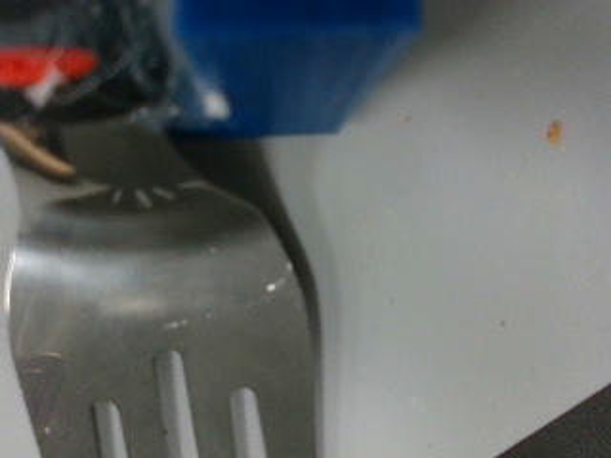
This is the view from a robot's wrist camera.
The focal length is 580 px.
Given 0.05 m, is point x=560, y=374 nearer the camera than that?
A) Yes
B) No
B
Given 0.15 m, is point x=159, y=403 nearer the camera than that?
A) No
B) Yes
B
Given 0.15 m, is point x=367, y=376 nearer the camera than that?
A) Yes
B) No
A
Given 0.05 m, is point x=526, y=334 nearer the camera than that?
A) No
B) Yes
A
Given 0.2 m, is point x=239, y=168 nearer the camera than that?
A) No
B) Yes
B
